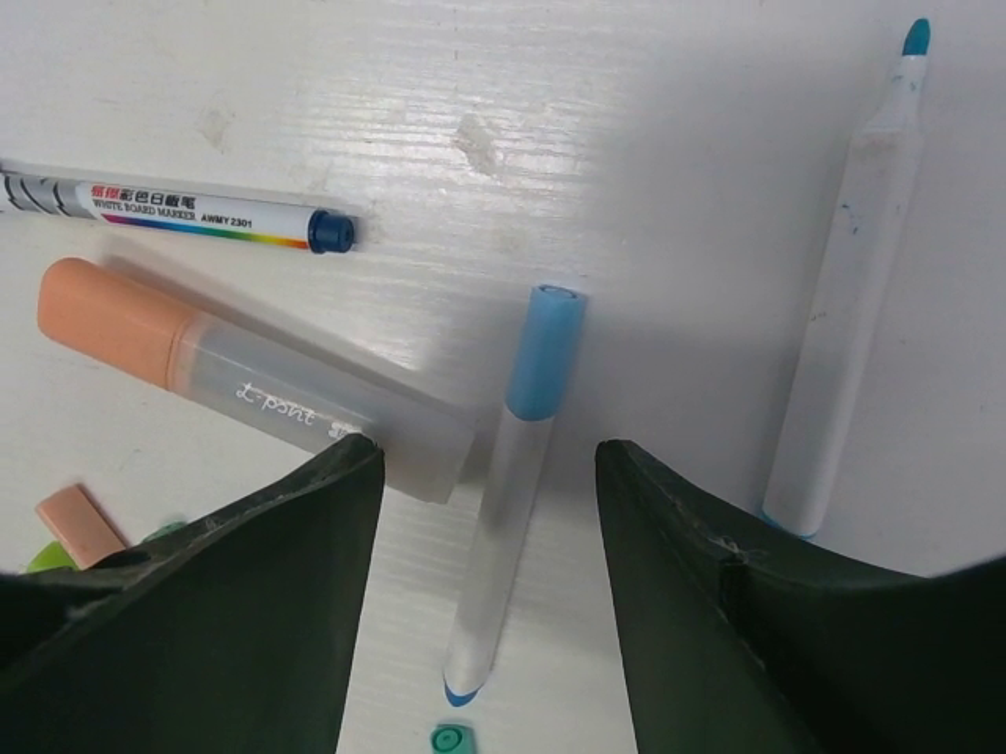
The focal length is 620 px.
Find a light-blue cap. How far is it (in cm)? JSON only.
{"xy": [541, 354], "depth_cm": 14.4}
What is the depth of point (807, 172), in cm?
12.9
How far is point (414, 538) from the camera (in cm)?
17.3
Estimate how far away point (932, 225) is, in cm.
12.6
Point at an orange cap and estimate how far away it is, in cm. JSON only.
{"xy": [110, 324], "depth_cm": 15.6}
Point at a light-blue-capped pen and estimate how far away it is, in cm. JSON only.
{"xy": [500, 534], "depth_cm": 16.5}
